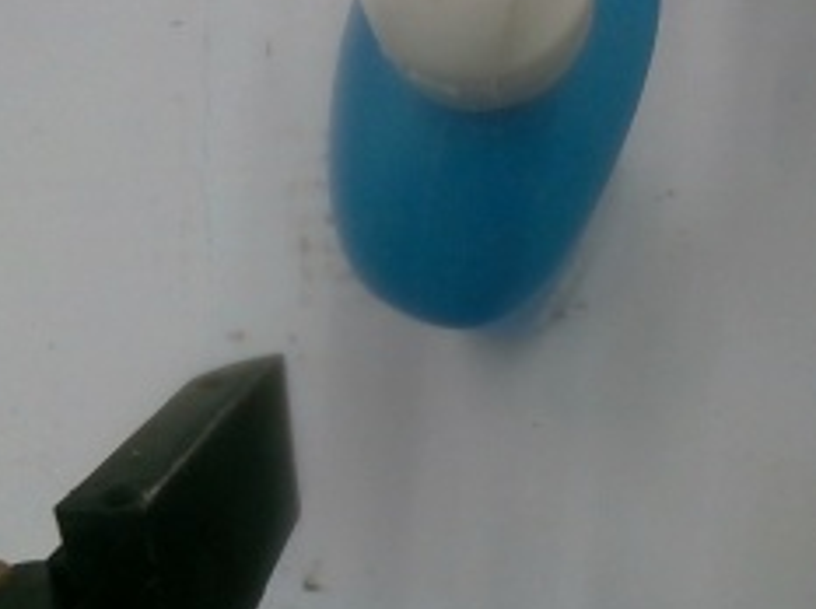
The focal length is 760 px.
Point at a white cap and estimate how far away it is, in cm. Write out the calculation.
Position in the image: (478, 19)
Edges: (376, 33), (586, 33)
Apparent size = 586 - 376 = 210 px
Real size ≈ 2.8 cm
Distance from the camera = focal length × real size / apparent size = 760 × 2.8 / 210 = 10.1 cm
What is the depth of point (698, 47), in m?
0.277
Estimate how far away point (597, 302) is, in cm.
28.5
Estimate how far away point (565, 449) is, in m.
0.288
